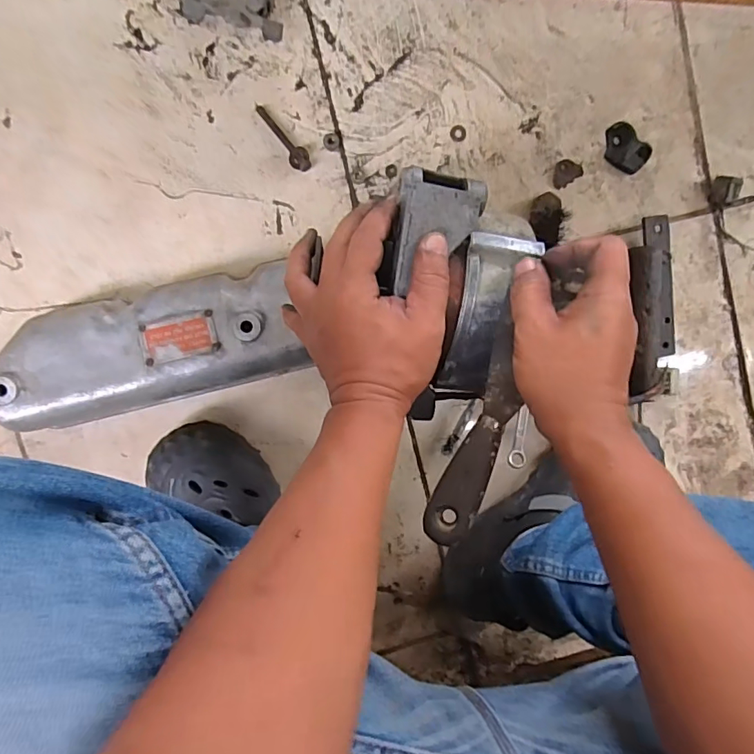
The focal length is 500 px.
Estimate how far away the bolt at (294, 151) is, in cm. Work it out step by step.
Opposite edges: (262, 106), (304, 172)
True size ≈ 8.1 cm
Size in pixels = √((304 - 262)² + (172 - 106)²) = 78 px
Depth = focal length · true size / size in pixels = 500 · 8.1 / 78 = 51.9 cm
